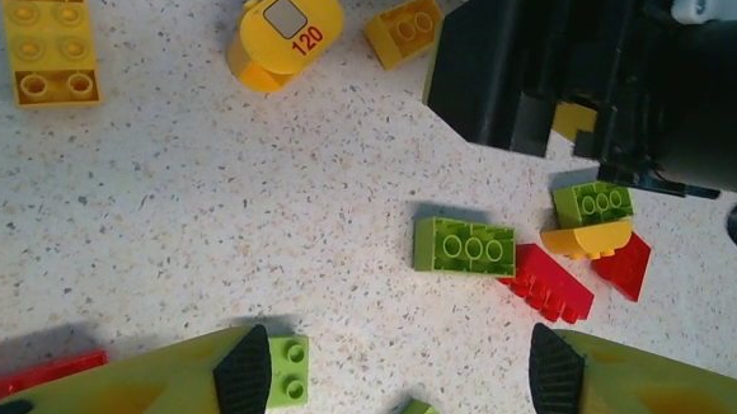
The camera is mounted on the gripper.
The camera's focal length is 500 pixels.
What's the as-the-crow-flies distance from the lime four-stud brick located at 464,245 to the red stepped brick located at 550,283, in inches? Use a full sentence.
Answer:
The 3D distance between the lime four-stud brick located at 464,245 and the red stepped brick located at 550,283 comes to 2.6 inches.
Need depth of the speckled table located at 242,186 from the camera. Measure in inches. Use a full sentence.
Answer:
From the lens, the speckled table located at 242,186 is about 10.2 inches away.
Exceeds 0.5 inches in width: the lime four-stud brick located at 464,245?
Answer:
yes
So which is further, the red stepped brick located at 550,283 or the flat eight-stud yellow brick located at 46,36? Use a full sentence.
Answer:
Depth comparison of the red stepped brick located at 550,283 and the flat eight-stud yellow brick located at 46,36: the farther is the red stepped brick.
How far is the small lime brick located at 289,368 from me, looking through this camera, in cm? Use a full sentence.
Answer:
The small lime brick located at 289,368 has a depth from the camera of 23.5 centimetres.
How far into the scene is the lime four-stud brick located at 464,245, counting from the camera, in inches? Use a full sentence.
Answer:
The lime four-stud brick located at 464,245 appears at a camera distance of 11.7 inches.
